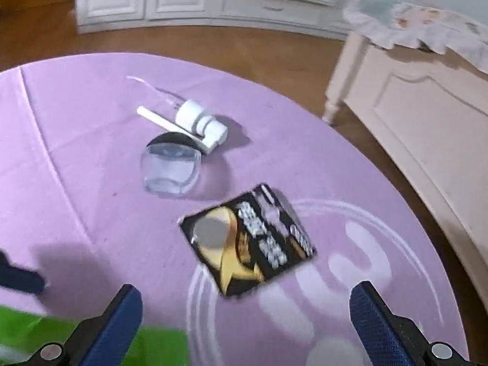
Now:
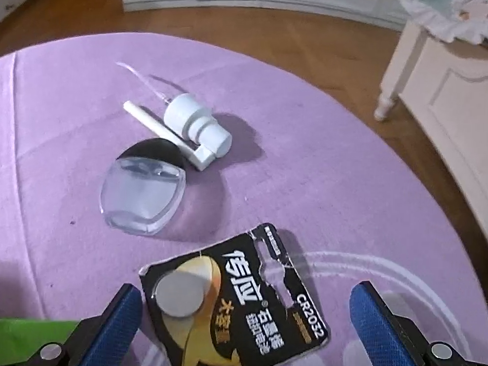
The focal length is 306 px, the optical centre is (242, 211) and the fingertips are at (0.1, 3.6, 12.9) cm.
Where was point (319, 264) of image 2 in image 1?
[301, 208]
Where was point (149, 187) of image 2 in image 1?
[173, 165]
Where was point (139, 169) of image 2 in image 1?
[164, 153]
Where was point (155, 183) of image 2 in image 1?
[177, 162]
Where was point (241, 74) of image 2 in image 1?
[224, 85]
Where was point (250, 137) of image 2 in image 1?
[239, 130]
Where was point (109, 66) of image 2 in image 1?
[117, 80]
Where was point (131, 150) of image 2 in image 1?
[157, 139]
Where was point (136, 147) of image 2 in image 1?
[160, 137]
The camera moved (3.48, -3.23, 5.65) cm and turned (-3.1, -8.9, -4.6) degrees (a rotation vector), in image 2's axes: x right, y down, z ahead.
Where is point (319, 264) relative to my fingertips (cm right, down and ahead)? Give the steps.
In image 1: (301, 208)
Lens distortion: small
Without the rotation = (301, 208) rotated by (3.1, 8.9, 4.6) degrees = (353, 198)
Parallax in y = 198 - 264 = -66 px
Pixels from centre = 198 - 211 = -13 px
Depth = (focal length * move down - pixels from centre * move ahead) / parallax = (306 * (-3.23) - (-13) * 5.65) / (-66) = (-988.38 - (-73.45)) / (-66) = -914.93 / (-66) = 13.9 cm
Right of the camera ~ 3.6 cm
Down from the camera ~ 2.5 cm
From the fingertips = (right, down, depth) - fingertips = (3.6, 2.5, 13.9) - (0.1, 3.6, 12.9) = (3.5, -1.1, 1.0) cm
Between the fingers? maybe
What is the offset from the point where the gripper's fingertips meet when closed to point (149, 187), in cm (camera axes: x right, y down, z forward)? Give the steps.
In image 1: (173, 165)
Lens distortion: small
Without the rotation = (173, 165) rotated by (3.1, 8.9, 4.6) degrees = (226, 146)
Parallax in x = 226 - 149 = 77 px
Pixels from centre = 226 - 242 = -16 px
Depth = (focal length * move right - pixels from centre * move ahead) / parallax = (306 * 3.48 - (-16) * 5.65) / 77 = (1064.88 - (-90.4)) / 77 = 1155.28 / 77 = 15.0 cm
Right of the camera ~ -4.7 cm
Down from the camera ~ -1.2 cm
From the fingertips = (right, down, depth) - fingertips = (-4.7, -1.2, 15.0) - (0.1, 3.6, 12.9) = (-4.8, -4.8, 2.1) cm
Between the fingers? no
